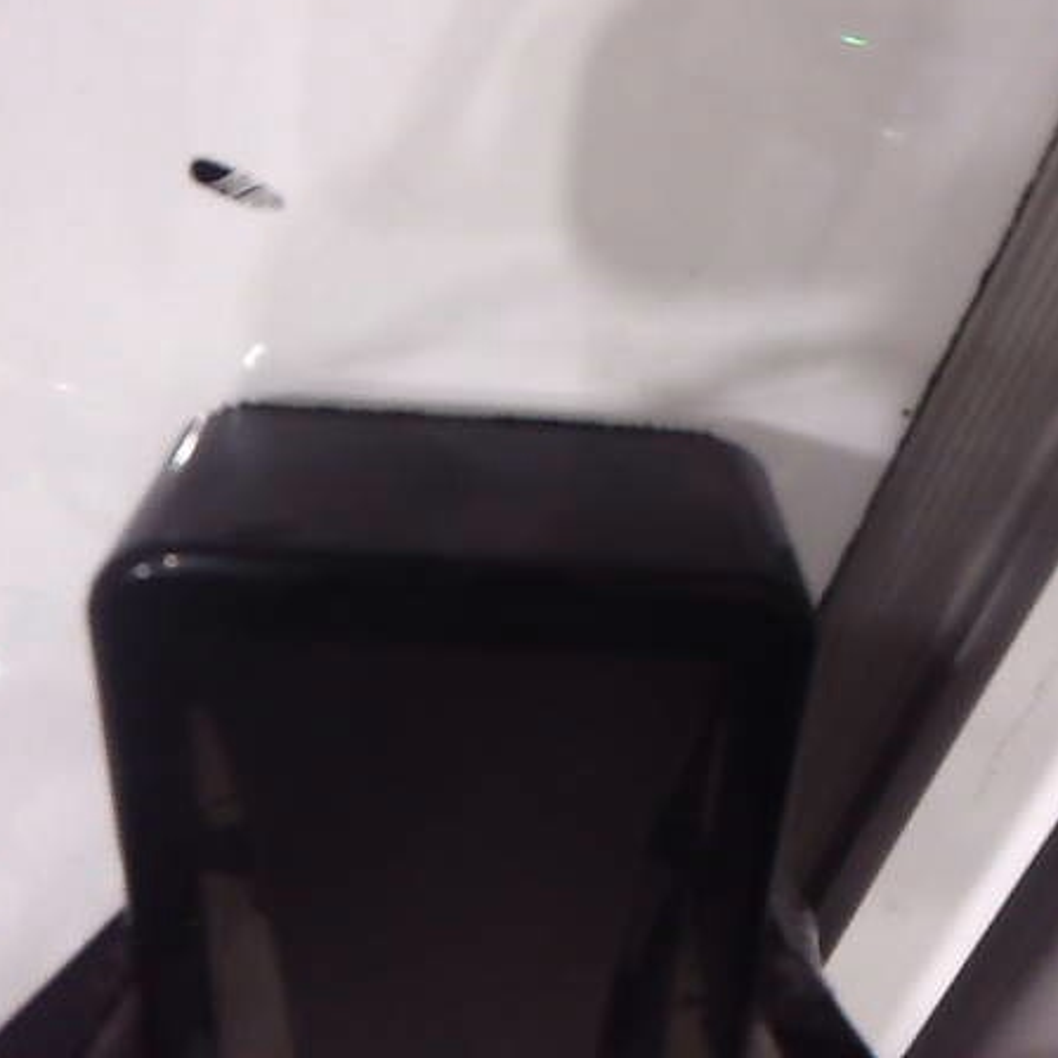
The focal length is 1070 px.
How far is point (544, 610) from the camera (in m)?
0.076
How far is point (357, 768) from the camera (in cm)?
8.0
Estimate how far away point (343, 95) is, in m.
0.081
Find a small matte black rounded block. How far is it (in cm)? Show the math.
Position in the image: (452, 681)
Endpoints: (107, 732), (794, 732)
Size in pixels = 794 − 107 = 687 px
Actual size ≈ 5.0 cm
Distance from the camera = focal length × actual size / size in pixels = 1070 × 5.0 / 687 = 7.8 cm
